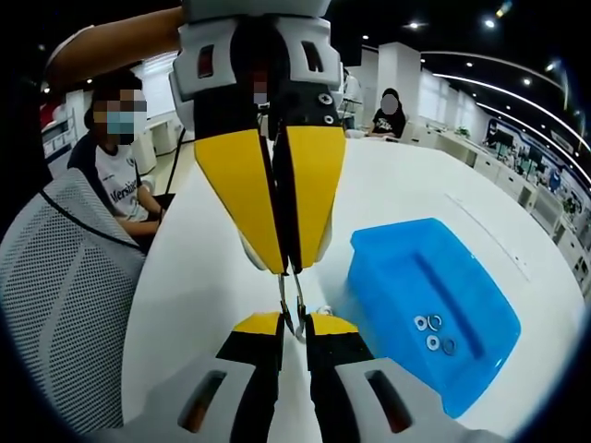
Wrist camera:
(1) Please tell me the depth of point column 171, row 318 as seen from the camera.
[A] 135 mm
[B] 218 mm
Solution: A
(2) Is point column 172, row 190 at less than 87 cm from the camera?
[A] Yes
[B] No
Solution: B
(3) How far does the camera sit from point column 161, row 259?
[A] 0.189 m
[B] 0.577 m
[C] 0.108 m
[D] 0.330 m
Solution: A
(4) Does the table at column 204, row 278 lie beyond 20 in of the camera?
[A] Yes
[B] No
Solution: B
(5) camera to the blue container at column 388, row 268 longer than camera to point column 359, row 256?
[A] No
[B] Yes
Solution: B
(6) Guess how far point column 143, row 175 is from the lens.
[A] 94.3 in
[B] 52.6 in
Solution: A
